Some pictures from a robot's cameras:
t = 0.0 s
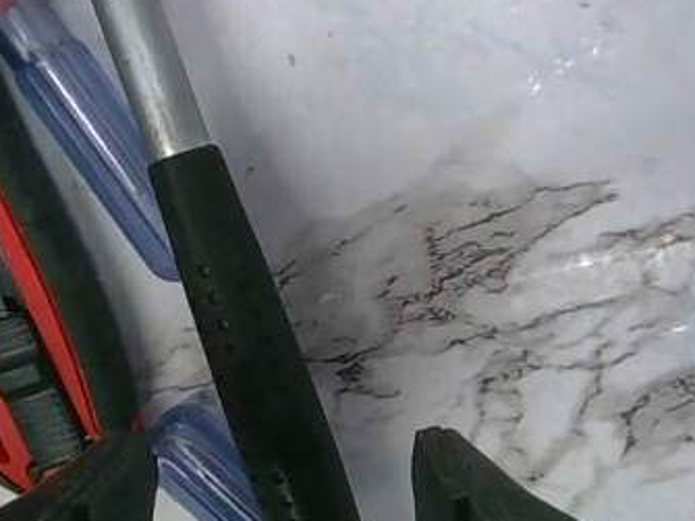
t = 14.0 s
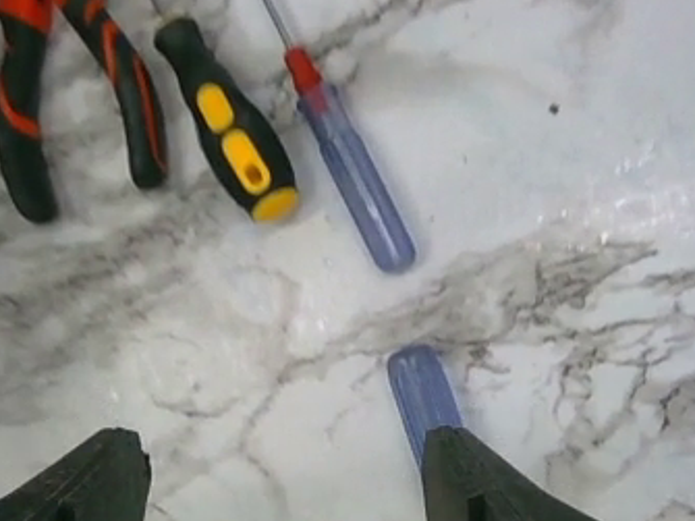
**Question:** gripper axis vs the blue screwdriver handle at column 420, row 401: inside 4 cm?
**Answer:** No

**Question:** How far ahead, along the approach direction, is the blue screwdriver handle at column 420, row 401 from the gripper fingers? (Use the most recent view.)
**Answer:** Roughly 7.9 cm ahead of the tips.

